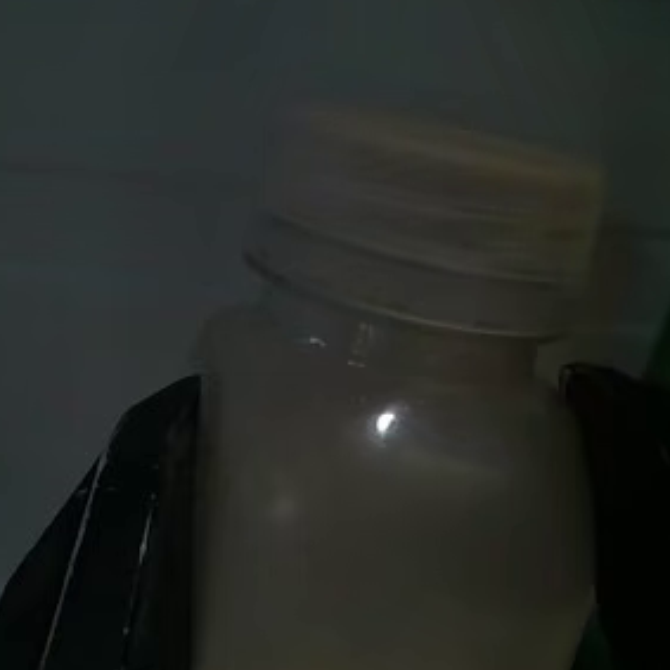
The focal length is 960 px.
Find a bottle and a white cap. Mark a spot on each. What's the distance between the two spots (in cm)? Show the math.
Bottle: pixel (396, 550), depth ≈ 7.9 cm
White cap: pixel (422, 221), depth ≈ 7.9 cm
Difference across the image ≈ 2.7 cm
Depth difference = 7.9 - 7.9 = 0.0 cm
Distance = √(difference across the image² + depth difference²) = √(2.7² + 0.0²) = 2.7 cm
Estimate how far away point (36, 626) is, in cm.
6.5
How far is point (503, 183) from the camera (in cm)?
8.0
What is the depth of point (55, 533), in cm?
7.1
